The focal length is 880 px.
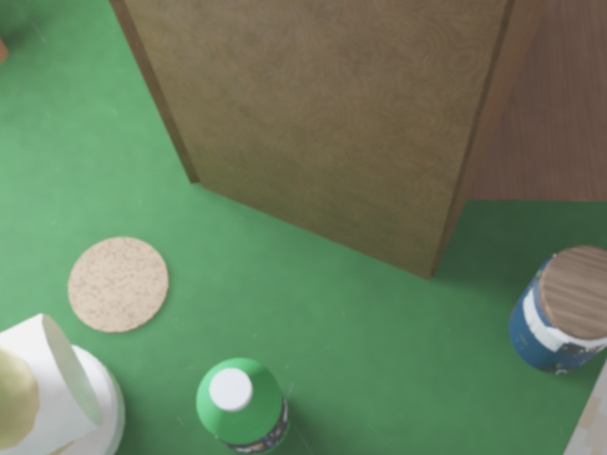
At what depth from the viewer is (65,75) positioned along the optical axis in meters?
0.961

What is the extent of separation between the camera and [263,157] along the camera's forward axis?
75.3 centimetres

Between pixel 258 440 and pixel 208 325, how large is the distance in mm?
164

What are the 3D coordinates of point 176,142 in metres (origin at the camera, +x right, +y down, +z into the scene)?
(-0.115, -0.077, 0.816)

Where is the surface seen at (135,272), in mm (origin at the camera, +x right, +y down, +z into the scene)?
(-163, 44, 876)

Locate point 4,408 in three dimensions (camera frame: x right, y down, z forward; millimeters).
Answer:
(-201, 122, 614)

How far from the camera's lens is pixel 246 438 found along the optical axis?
701 millimetres

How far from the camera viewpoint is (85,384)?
75.7 cm

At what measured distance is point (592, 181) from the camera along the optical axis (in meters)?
0.887

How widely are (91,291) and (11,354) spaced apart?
0.699ft

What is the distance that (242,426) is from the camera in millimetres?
692

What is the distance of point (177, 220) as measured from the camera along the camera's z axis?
89.7cm

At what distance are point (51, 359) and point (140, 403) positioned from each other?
16.4 centimetres

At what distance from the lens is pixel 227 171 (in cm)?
82.6

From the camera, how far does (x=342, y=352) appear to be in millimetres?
841
